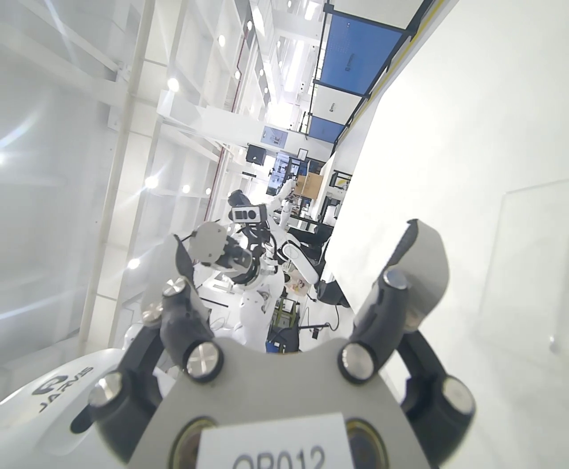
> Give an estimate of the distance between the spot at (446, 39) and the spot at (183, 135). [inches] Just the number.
232.2
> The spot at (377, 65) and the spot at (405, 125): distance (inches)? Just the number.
109.4
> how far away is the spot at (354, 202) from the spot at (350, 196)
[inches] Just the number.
2.1
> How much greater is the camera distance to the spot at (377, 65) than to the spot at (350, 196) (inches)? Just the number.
69.8
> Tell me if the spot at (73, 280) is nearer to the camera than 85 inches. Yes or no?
No.
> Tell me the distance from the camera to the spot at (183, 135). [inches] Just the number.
199.4
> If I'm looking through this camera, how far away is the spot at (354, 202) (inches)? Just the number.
23.3
